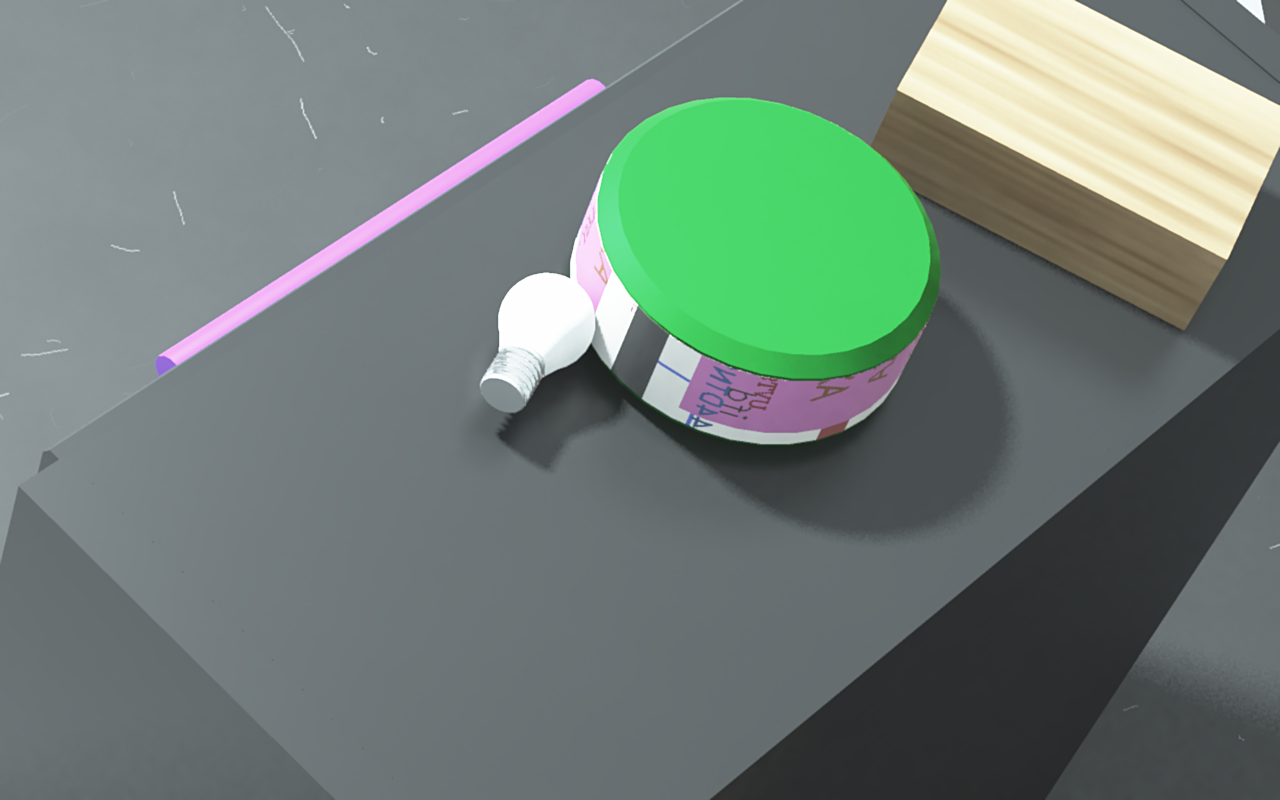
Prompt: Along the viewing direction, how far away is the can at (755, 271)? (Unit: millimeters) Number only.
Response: 922

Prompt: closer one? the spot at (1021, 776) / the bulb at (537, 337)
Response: bulb at (537, 337)

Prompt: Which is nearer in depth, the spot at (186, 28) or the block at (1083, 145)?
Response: block at (1083, 145)

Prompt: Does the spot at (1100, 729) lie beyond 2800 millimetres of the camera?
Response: no

